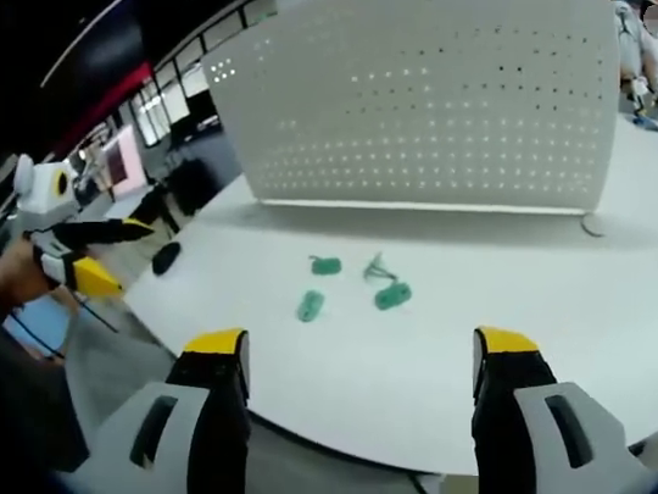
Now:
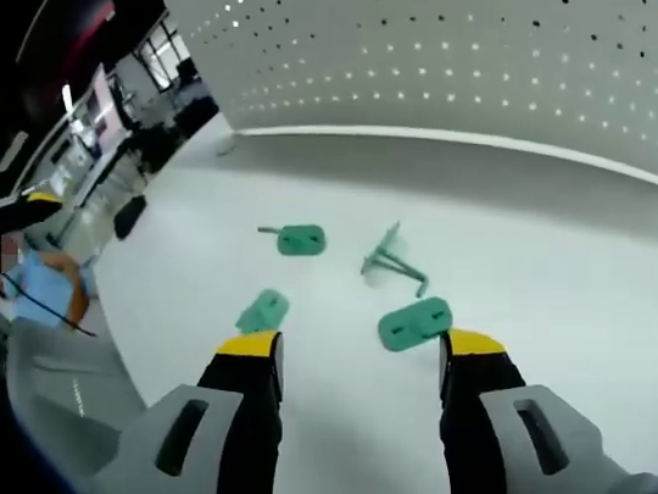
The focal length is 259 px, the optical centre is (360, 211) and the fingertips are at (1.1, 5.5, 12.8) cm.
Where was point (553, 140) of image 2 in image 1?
[482, 201]
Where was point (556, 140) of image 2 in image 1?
[484, 201]
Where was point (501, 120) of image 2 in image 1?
[445, 193]
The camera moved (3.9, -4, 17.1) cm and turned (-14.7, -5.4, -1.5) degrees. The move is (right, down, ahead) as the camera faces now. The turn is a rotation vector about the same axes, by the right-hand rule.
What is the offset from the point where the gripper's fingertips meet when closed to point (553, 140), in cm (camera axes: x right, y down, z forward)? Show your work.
Same point in image 1: (482, 201)
Lens distortion: too large to triangulate
Depth by eye: about 18.9 cm
Right of the camera: about 18.4 cm
Down from the camera: about -6.7 cm
From the fingertips = (right, down, depth) - fingertips = (18.4, -6.7, 18.9) - (1.1, 5.5, 12.8) = (17.3, -12.2, 6.1) cm
Between the fingers? no
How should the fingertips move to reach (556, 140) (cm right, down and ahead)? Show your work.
Same point in image 1: (484, 201)
Lens distortion: too large to triangulate
Depth by eye: about 18.7 cm
Right of the camera: about 18.6 cm
Down from the camera: about -6.7 cm
From the fingertips = (right, down, depth) - fingertips = (18.6, -6.7, 18.7) - (1.1, 5.5, 12.8) = (17.5, -12.2, 5.9) cm
Between the fingers? no
